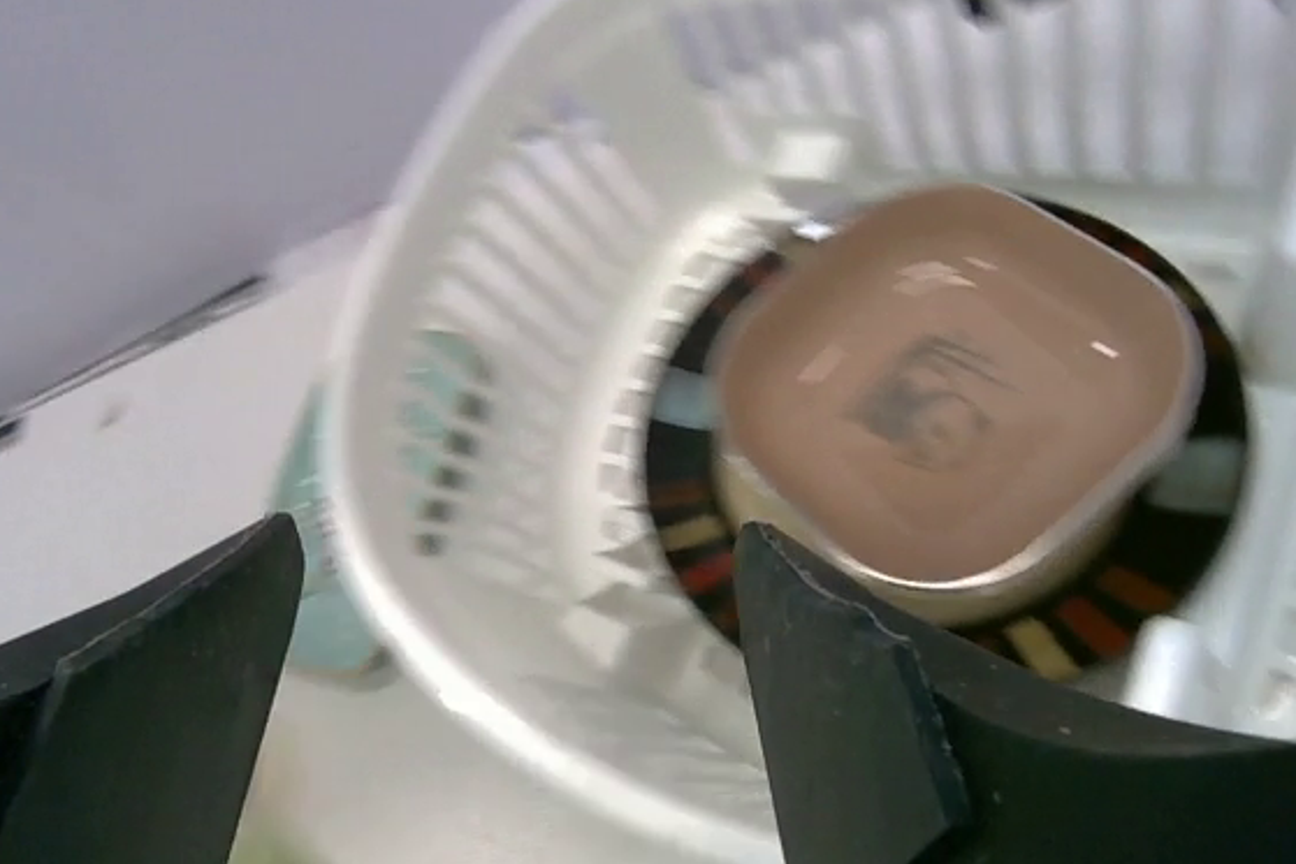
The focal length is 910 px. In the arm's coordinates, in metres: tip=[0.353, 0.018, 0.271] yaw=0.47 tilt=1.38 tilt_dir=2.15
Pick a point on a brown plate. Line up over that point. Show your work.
Brown plate: pixel (949, 390)
Spot straight below the gripper: (897, 740)
Offset right in the image ≈ 0.049 m
Offset up in the image ≈ 0.118 m
Image right, in the arm's axes = (cos(yaw), sin(yaw)) = (cos(0.47), sin(0.47)) = (0.892, 0.453)
Image up, in the arm's axes = (-sin(yaw), cos(yaw)) = (-0.453, 0.892)
Move = offset right × image right + offset up × image up = 0.049 × (0.892, 0.453) + 0.118 × (-0.453, 0.892) = (-0.010, 0.127) m
Target = tip + move = (0.353, 0.018) + (-0.010, 0.127) = (0.343, 0.145) m
Length of the move = √((-0.010)² + 0.127²) = 0.127 m
Lined up before the move (within 0.02 m)? 0.127 ≥ 0.02, so no
